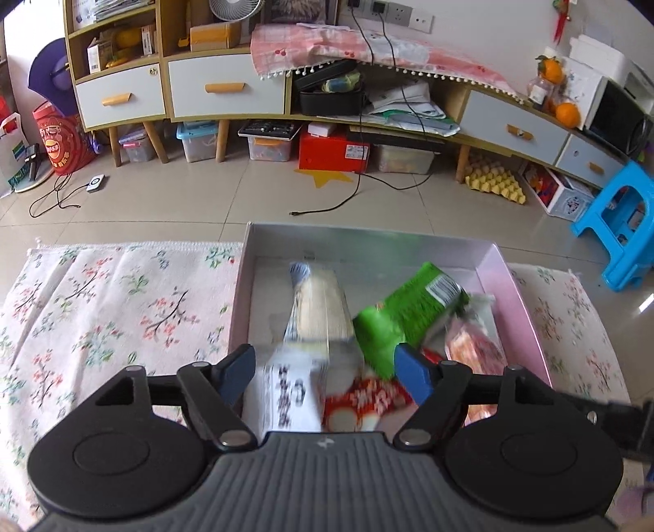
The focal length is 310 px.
Looking through the camera, the pink box near [527, 327] is about 22.3 cm away.
Looking through the camera, the point at [321, 304] is about 21.4 cm away.
Looking through the camera, the point at [163, 47] is about 58.8 cm away.
Looking through the camera, the point at [89, 392] is about 17.9 cm away.
Looking through the camera, the point at [395, 187] is about 93.6 cm away.
Looking through the camera, the point at [278, 420] is about 16.2 cm away.
The point at [129, 234] sits 71.9 cm from the camera.
